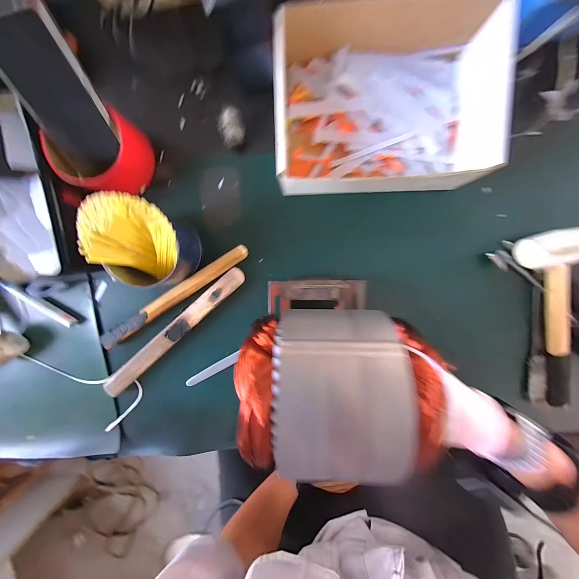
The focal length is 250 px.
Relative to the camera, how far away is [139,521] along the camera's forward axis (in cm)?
131.6

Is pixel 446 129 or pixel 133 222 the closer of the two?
pixel 133 222

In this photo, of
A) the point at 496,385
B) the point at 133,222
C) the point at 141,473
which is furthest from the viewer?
the point at 141,473

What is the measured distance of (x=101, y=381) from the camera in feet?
1.273

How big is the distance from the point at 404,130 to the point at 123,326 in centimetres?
48.8

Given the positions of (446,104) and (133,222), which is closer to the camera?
(133,222)

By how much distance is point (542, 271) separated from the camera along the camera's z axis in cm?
34.1

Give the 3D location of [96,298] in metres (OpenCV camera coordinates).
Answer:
(-0.299, 0.014, 0.382)

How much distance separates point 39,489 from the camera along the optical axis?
104.8 cm

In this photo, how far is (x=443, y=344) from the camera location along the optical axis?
0.411 m

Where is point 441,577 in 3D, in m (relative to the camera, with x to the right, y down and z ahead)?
(0.152, 0.288, 0.246)

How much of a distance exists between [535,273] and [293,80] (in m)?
0.427

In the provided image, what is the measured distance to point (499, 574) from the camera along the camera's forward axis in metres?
0.377

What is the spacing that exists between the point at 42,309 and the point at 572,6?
0.732 metres

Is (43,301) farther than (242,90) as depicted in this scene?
Yes

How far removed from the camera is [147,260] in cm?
32.7

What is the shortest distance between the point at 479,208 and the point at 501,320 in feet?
0.579

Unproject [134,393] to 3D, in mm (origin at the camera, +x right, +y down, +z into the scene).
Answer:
(-259, 174, 410)

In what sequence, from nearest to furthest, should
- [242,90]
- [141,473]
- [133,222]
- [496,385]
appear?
[133,222], [242,90], [496,385], [141,473]

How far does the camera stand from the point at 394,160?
33.4 cm

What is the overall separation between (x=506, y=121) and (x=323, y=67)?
8.62 inches

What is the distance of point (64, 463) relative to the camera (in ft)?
3.698

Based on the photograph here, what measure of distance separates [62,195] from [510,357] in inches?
26.83
